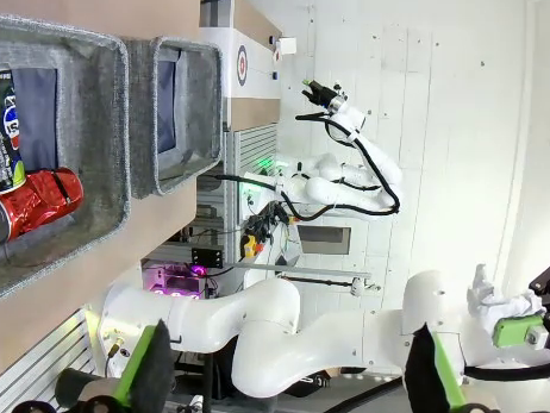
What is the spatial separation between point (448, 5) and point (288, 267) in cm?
239.1

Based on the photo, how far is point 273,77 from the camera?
8.336 feet

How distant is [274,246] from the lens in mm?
2449

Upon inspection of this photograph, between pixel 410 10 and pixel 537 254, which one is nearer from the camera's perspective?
pixel 537 254

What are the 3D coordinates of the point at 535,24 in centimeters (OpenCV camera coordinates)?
(208.4, -148.8, 282.6)

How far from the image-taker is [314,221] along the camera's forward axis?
283.3 centimetres

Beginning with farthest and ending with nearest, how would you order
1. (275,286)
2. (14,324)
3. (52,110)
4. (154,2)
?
(275,286) → (154,2) → (52,110) → (14,324)

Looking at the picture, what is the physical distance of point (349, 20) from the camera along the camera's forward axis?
3198 mm

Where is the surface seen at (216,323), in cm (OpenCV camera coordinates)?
(-11.4, 22.5, 81.2)

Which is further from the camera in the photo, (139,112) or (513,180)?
(513,180)

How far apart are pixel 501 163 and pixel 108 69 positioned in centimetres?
338.7

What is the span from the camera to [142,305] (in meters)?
0.836

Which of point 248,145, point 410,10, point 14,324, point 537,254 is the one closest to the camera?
point 14,324

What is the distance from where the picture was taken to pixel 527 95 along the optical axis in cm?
299.5

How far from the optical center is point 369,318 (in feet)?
2.423

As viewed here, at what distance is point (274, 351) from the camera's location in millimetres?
727

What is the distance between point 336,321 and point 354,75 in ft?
9.414

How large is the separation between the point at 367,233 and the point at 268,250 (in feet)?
4.621

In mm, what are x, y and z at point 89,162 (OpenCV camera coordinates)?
(-223, -55, 488)

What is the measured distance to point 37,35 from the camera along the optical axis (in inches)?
13.69

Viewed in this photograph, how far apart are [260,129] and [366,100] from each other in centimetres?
134.7

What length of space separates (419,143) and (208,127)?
280.1cm
